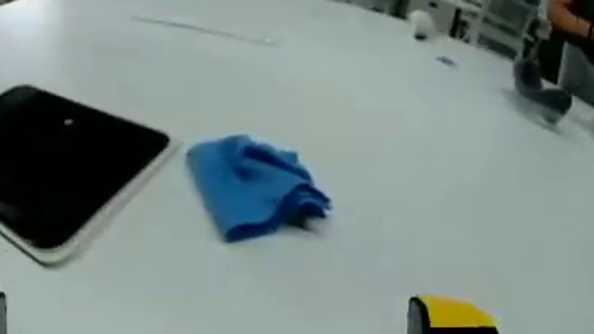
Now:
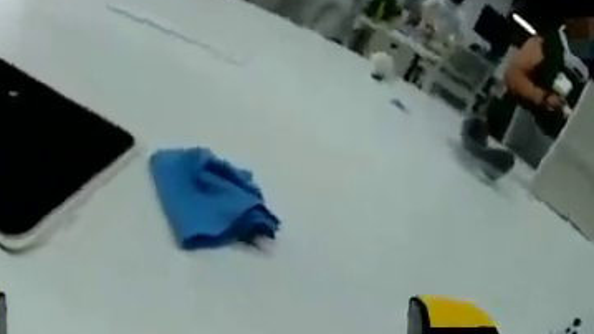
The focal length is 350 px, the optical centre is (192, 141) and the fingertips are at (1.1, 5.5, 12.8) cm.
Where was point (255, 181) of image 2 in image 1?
[301, 161]
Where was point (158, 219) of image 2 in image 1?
[199, 213]
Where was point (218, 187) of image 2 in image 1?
[260, 173]
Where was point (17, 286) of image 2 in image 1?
[53, 297]
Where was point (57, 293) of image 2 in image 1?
[99, 300]
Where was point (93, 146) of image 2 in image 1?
[127, 151]
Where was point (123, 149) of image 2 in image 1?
[158, 149]
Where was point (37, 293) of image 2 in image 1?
[74, 302]
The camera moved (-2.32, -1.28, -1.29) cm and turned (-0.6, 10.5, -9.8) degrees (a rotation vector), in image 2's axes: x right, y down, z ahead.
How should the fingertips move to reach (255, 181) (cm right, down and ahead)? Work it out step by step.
Same point in image 1: (301, 161)
Lens distortion: too large to triangulate
Estimated depth ≈ 33.5 cm
Right of the camera = (x - centre x) × depth / focal length = (255 - 192) × 33.5 / 350 = 6.0 cm
Down from the camera = (y - centre y) × depth / focal length = (181 - 141) × 33.5 / 350 = 3.8 cm
Offset = (right, down, depth) - fingertips = (6.0, 3.8, 33.5) - (1.1, 5.5, 12.8) = (4.9, -1.7, 20.7) cm
Would the fingertips close on that exact spot? no
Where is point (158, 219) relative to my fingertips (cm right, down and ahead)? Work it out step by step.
Same point in image 1: (199, 213)
Lens distortion: small
With the camera's turn undone = (199, 213) rotated by (0.6, -10.5, 9.8) degrees = (122, 205)
Disparity in x = 122 - 158 = -36 px
Pixels from centre = 122 - 192 = -70 px
Depth = (focal length × move right - pixels from centre × move ahead) / disparity = (350 × (-2.32) - (-70) × (-1.29)) / (-36) = (-812 - 90.3) / (-36) = -902.3 / (-36) = 25.1 cm
Right of the camera = (x - centre x) × depth / focal length = (158 - 192) × 25.1 / 350 = -2.4 cm
Down from the camera = (y - centre y) × depth / focal length = (219 - 141) × 25.1 / 350 = 5.6 cm
Offset = (right, down, depth) - fingertips = (-2.4, 5.6, 25.1) - (1.1, 5.5, 12.8) = (-3.5, 0.1, 12.3) cm
Would the fingertips close on that exact spot? no
